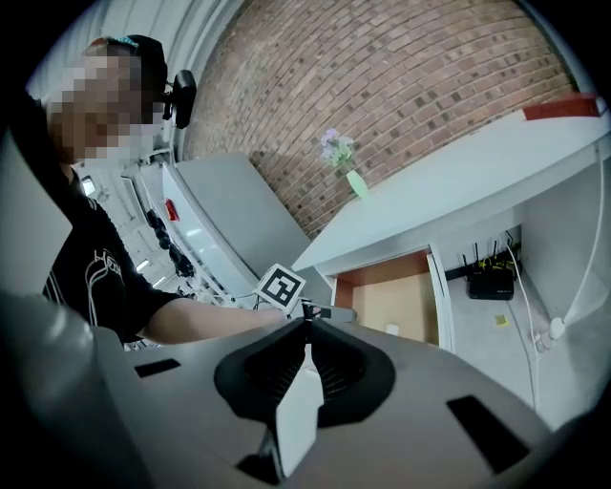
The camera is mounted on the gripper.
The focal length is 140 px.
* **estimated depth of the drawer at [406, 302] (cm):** 35.5
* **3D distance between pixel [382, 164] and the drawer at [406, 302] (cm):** 69.1
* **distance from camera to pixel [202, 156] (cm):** 126.6
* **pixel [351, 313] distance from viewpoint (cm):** 27.1
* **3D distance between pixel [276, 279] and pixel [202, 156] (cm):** 185.9
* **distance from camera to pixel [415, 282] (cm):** 36.1
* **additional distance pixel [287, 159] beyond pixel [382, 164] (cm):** 23.5
